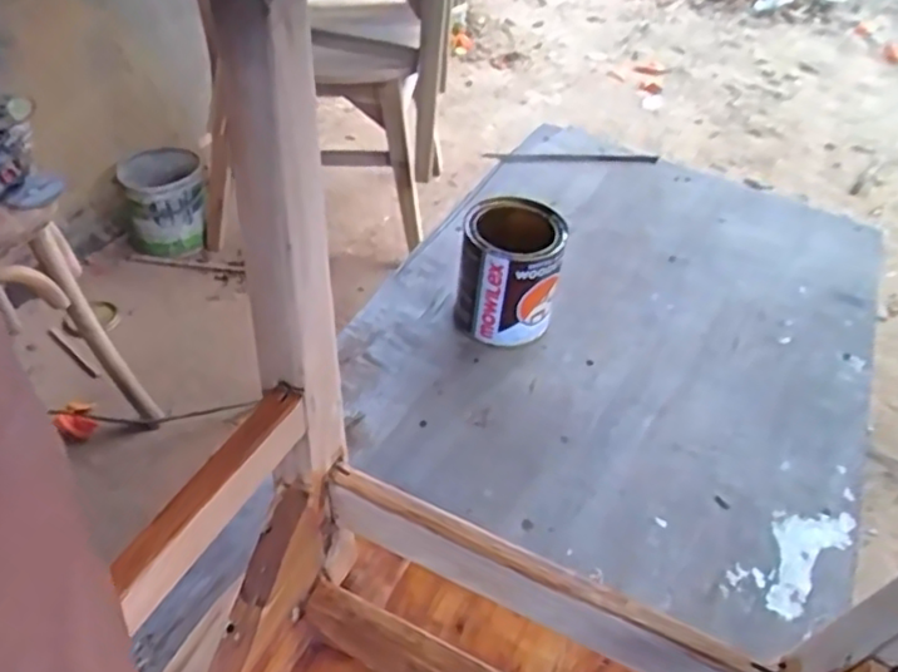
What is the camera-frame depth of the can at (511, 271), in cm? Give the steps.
Edges: (511, 196), (511, 346)
True size across the line of sight ~ 16.7 cm
Size in pixels = 346 - 196 = 150 px
Focal length ~ 750 px
Depth = focal length * true size / size in pixels = 750 * 16.7 / 150 = 83.5 cm
